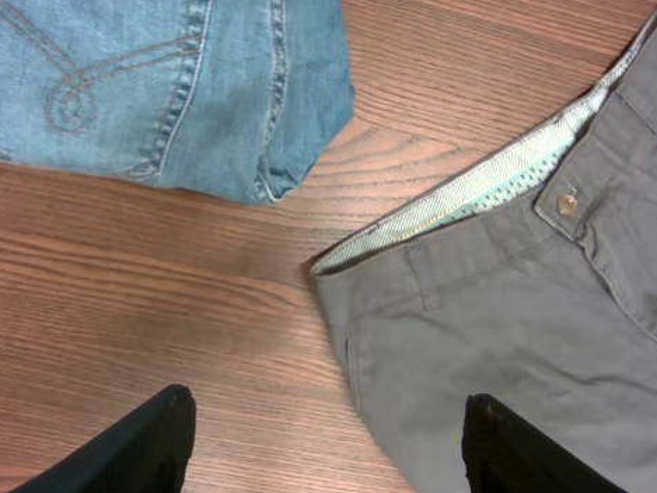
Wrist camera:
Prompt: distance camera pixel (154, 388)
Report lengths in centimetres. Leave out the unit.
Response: 31.9

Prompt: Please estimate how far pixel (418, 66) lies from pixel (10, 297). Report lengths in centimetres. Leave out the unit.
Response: 31.9

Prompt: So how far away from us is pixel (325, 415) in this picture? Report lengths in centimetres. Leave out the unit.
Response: 33.4

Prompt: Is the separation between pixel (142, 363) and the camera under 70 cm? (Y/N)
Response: Y

